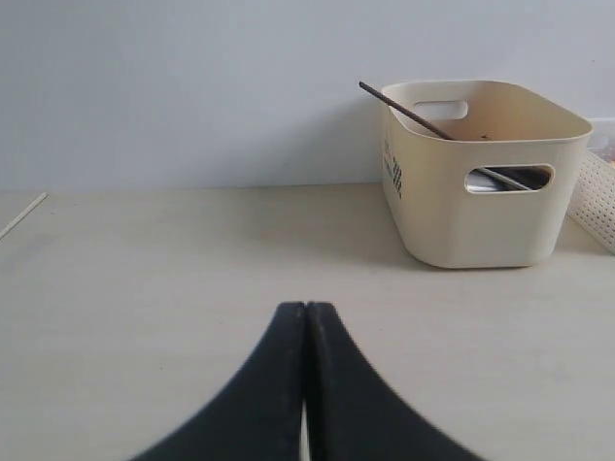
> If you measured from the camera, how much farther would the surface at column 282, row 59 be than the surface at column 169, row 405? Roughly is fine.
24 centimeters.
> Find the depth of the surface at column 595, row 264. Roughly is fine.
50 centimeters.
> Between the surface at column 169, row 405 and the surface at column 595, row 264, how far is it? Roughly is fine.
43 centimeters.
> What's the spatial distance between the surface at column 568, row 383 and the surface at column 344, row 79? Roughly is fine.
43 centimeters.
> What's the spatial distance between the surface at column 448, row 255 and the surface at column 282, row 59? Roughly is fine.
32 centimeters.
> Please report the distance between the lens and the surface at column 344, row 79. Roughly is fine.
62 centimeters.
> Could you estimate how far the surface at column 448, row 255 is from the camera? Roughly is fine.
49 centimeters.
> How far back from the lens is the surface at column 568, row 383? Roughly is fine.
37 centimeters.
